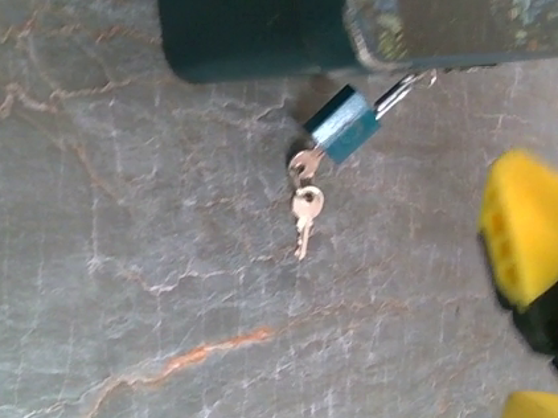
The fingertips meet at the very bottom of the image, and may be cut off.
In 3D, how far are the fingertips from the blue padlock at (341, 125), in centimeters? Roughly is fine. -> roughly 14 centimeters
